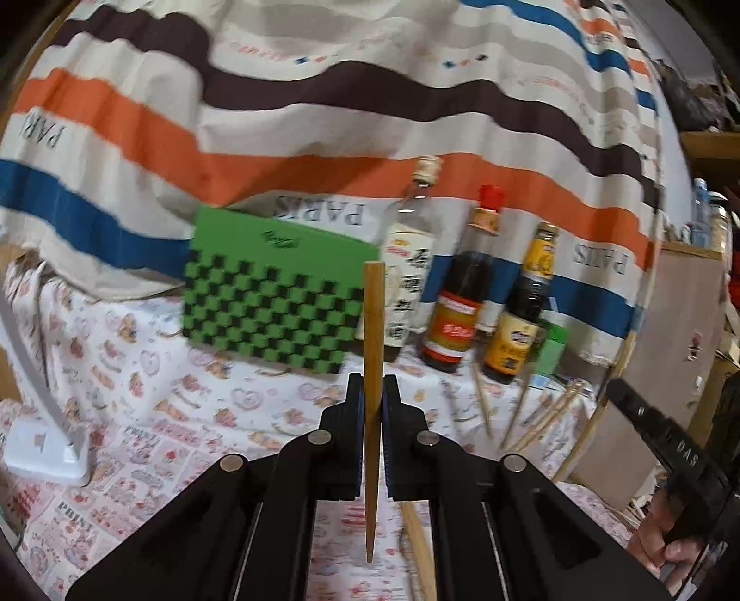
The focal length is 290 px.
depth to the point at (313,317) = 10.3 inches
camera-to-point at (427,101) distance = 12.9 inches
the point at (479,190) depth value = 13.3 inches
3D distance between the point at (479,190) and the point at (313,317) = 10.7 inches
